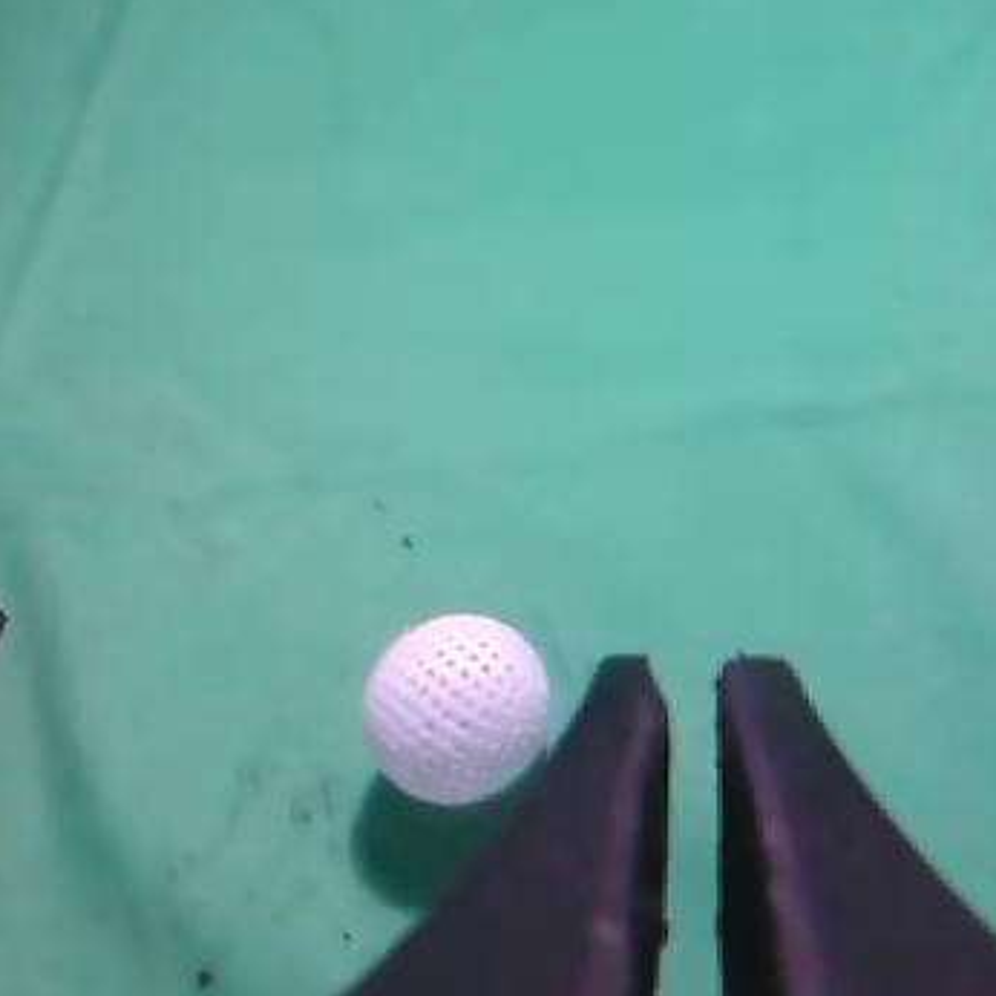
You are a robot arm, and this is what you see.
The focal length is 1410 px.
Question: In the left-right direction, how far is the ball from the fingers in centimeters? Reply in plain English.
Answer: Around 4 centimeters left.

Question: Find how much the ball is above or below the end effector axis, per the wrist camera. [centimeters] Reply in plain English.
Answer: You need 11 centimeters down.

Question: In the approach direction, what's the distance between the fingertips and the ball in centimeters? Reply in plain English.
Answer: 13 centimeters from the fingertips.

